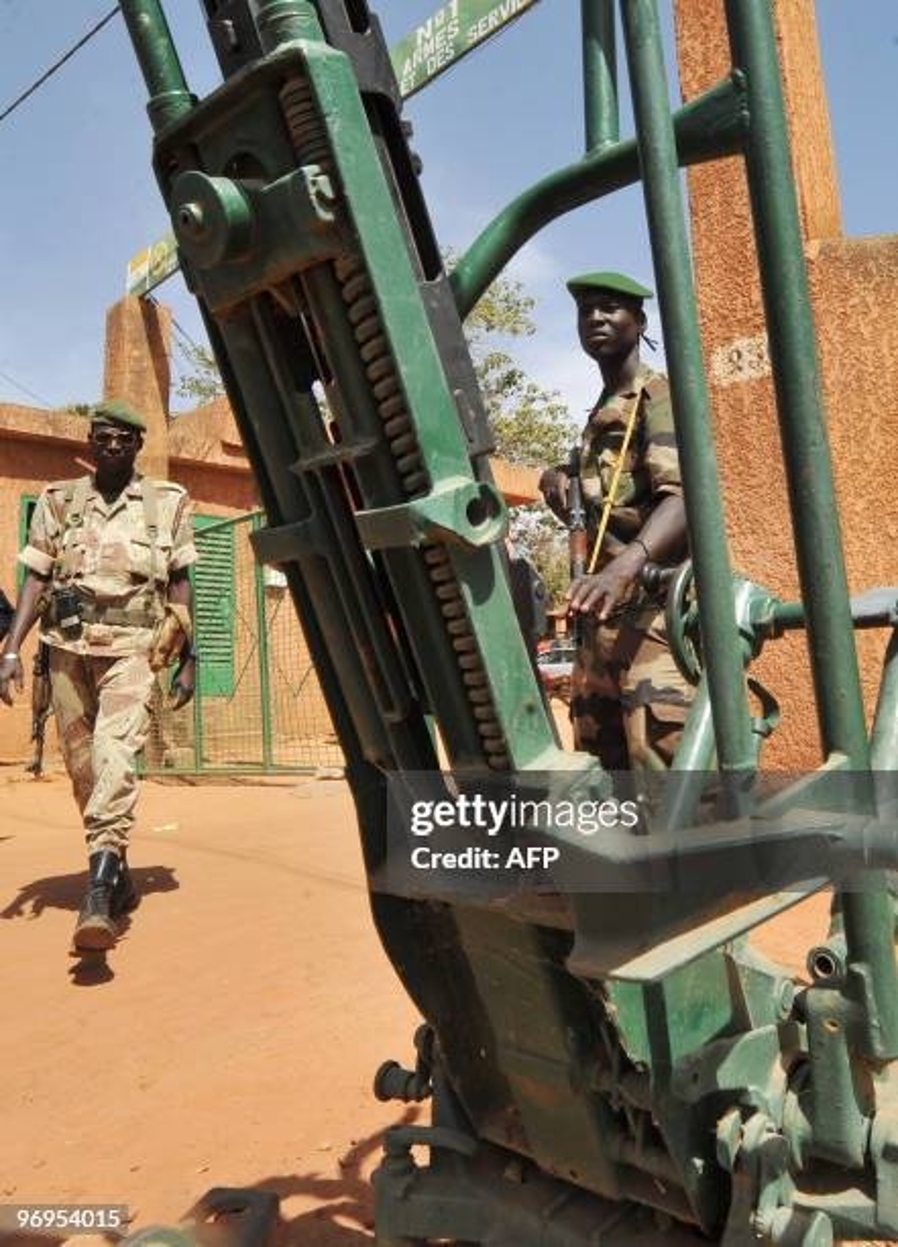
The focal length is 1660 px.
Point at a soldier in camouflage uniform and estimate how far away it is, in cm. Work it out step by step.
Pixel: (638, 534)
Edges: (618, 274), (630, 763)
Size in pixels = sqrt((630 - 618)^2 + (763 - 274)^2) = 489 px
Actual size: about 130.8 cm
Distance = focal length * actual size / size in pixels = 1660 * 130.8 / 489 = 444.0 cm
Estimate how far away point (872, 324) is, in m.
5.71
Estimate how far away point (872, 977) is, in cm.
304.3
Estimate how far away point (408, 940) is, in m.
3.25
